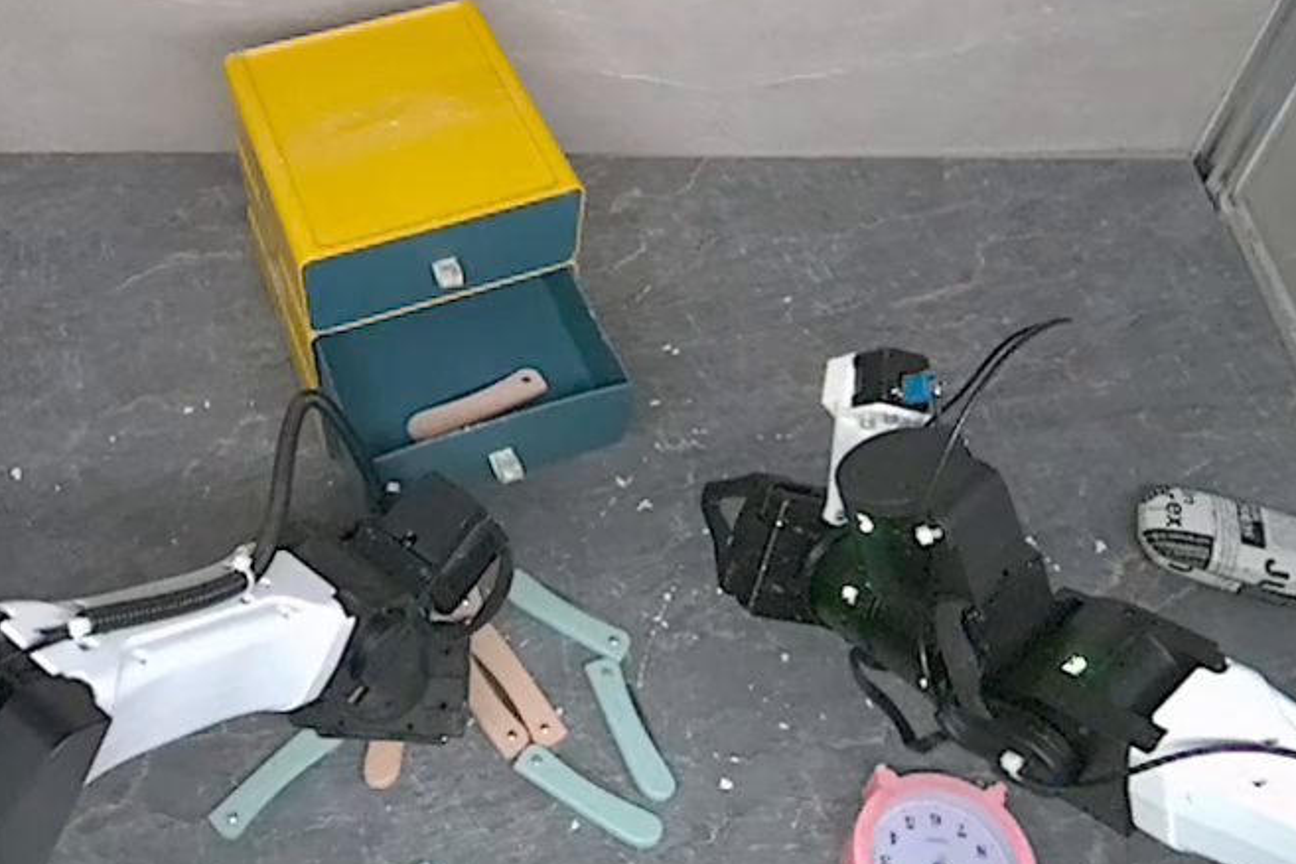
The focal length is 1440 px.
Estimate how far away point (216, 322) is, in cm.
112.8
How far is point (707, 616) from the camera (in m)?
0.968
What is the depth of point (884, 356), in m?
0.727
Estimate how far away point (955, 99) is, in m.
1.212
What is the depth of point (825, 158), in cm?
124.0
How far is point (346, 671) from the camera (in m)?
0.663
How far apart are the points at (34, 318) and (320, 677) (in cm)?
57.6
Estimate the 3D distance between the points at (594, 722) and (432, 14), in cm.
49.2
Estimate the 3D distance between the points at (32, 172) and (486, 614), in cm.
65.6
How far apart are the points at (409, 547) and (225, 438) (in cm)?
34.9
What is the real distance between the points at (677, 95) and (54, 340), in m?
0.551
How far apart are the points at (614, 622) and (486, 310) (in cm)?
22.6
